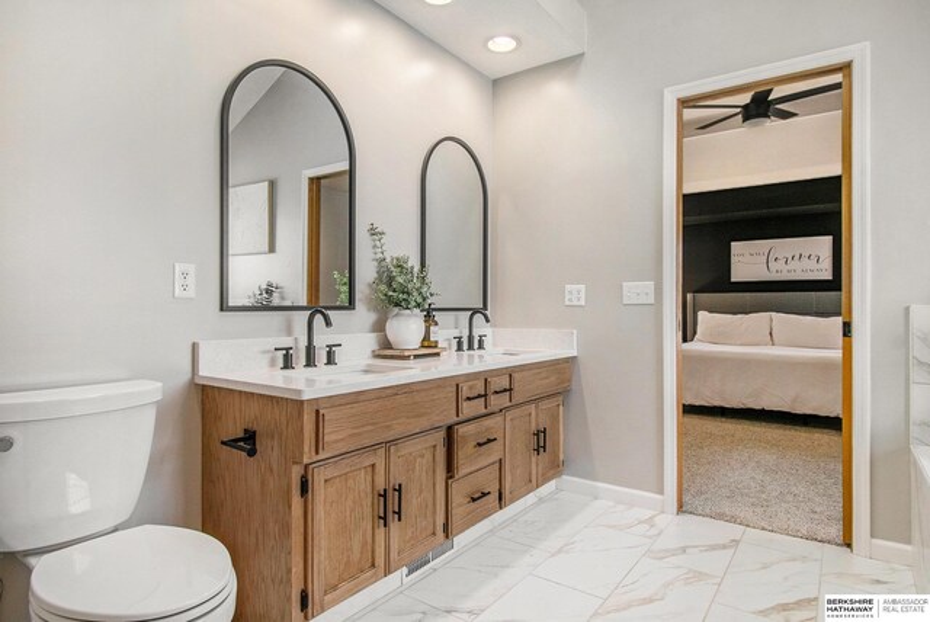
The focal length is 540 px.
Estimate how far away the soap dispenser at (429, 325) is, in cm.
270.3
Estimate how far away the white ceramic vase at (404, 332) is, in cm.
246.7
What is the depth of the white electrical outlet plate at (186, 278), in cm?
182.2
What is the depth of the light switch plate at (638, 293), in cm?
280.5
